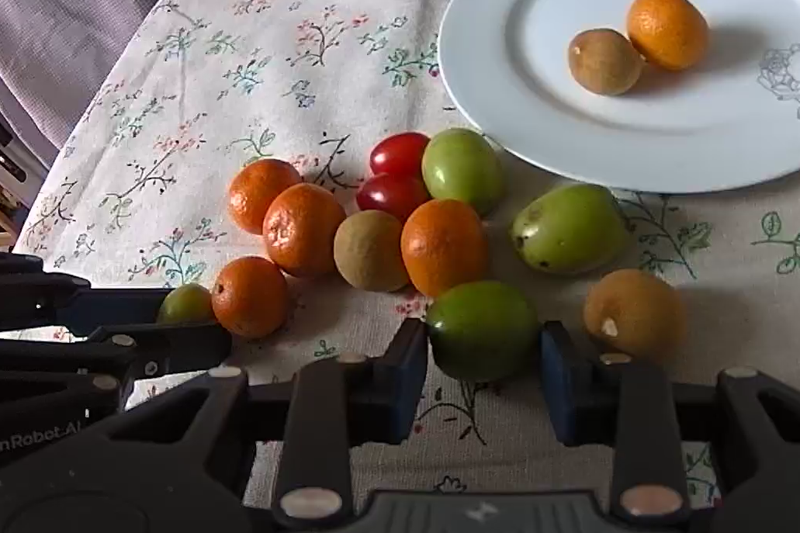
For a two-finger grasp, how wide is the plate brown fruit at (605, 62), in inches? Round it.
1 in

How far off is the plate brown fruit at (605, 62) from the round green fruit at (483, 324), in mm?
115 mm

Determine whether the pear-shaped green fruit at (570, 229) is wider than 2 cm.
Yes

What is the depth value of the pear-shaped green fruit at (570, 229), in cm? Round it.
17 cm

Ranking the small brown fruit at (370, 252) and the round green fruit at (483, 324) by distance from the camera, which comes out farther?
The small brown fruit

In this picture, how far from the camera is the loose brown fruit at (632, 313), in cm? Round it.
15 cm

